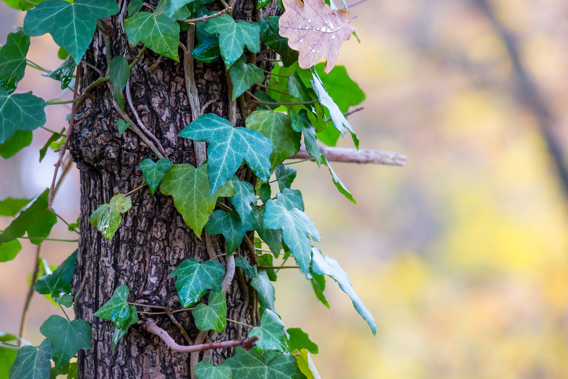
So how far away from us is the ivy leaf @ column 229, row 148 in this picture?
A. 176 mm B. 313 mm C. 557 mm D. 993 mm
B.
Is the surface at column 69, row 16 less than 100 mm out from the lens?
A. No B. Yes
A.
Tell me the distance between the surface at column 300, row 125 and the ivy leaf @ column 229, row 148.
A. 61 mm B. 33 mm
A.
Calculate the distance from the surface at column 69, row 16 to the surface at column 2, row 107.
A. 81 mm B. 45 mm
A.
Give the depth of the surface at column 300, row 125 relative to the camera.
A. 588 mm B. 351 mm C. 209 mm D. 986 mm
B.
